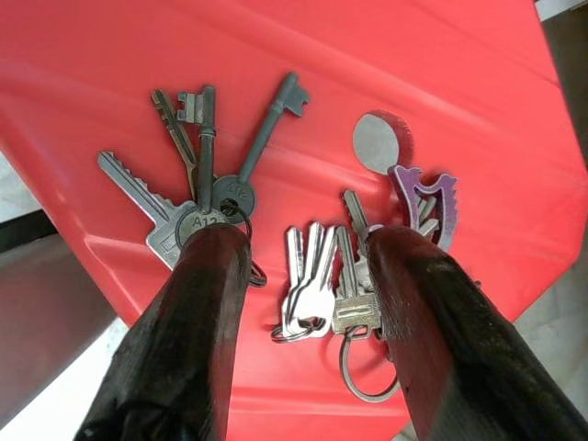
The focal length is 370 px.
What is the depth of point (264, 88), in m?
0.14
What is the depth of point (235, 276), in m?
0.08
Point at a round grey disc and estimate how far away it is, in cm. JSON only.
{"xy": [377, 142], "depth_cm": 15.9}
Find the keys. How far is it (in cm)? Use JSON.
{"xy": [317, 277], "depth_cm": 14.9}
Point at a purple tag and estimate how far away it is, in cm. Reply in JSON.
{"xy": [424, 205], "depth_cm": 16.8}
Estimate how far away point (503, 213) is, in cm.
18.9
